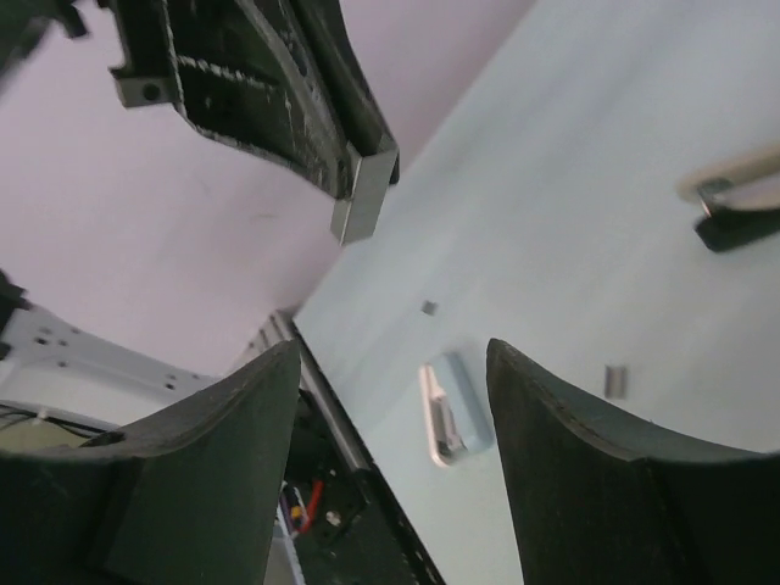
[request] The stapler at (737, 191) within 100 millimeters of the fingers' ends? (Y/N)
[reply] N
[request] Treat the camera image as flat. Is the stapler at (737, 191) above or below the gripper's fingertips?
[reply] above
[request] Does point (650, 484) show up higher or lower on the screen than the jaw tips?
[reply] lower
